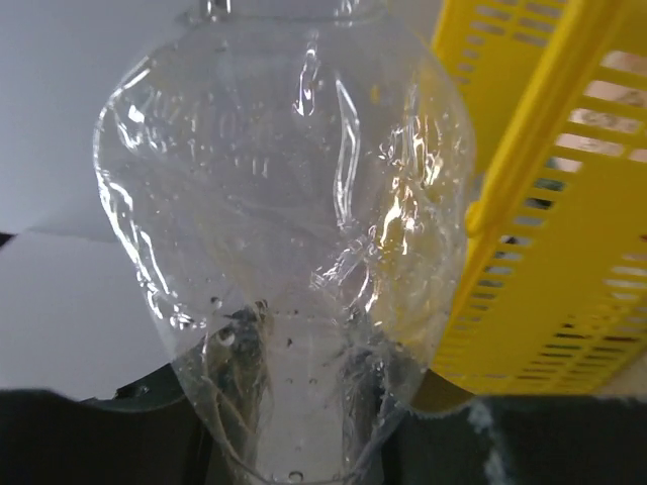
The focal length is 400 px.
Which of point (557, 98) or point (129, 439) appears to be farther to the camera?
point (557, 98)

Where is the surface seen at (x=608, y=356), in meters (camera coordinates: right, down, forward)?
(0.281, 0.112, 0.393)

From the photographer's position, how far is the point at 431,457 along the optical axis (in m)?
0.049

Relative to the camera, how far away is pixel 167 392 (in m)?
0.069

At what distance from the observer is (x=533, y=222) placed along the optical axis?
10.72 inches

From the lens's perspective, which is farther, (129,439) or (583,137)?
(583,137)

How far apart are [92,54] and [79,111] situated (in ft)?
0.303

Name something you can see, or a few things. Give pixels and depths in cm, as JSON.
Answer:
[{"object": "basket", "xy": [546, 202], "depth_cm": 26.1}]

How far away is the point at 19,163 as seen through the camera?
627 millimetres

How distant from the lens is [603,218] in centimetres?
27.3

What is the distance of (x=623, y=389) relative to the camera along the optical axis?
411 millimetres

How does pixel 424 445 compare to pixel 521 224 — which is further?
pixel 521 224

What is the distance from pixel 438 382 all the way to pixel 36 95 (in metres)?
0.690

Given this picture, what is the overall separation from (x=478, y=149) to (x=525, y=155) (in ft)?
1.093

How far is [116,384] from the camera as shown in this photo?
549 mm

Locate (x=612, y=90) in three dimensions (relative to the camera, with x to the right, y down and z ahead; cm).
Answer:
(15.3, -8.4, 21.1)

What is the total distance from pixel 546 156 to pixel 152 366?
0.573 metres

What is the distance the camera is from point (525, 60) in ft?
1.512
